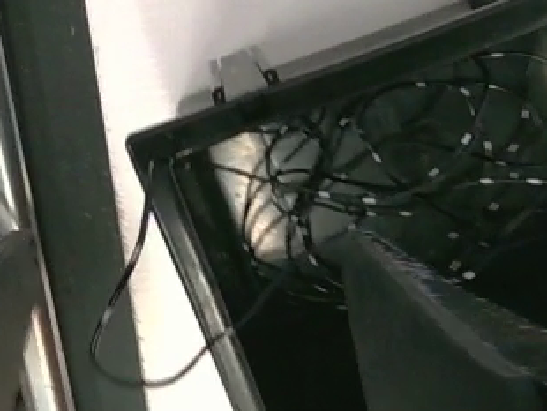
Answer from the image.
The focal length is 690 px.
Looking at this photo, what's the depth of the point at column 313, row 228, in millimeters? About 261mm from the camera.
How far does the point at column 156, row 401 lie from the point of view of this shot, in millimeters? 289mm.
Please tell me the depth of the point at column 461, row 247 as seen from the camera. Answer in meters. I'd estimate 0.268m.
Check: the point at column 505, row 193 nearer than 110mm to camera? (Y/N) N
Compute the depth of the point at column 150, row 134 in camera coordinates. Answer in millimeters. I'd estimate 173mm.
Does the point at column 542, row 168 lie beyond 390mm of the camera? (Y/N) N
